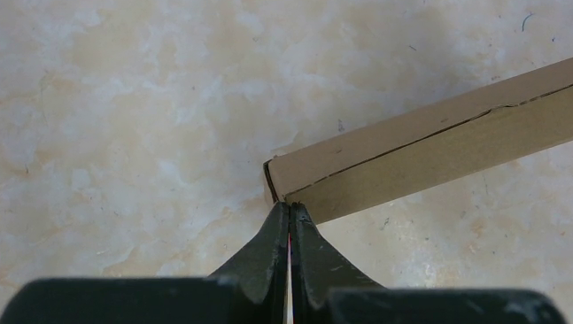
<question>Is it the spot at pixel x=426, y=96 or the spot at pixel x=347, y=180 that's closer to the camera?</question>
<answer>The spot at pixel x=347, y=180.</answer>
<question>From the camera's point of view, how much farther is the spot at pixel x=133, y=55 than the box located at x=458, y=142?</question>
<answer>About 146 mm.</answer>
<question>distance camera the spot at pixel x=2, y=11</question>
<answer>About 304 mm.</answer>
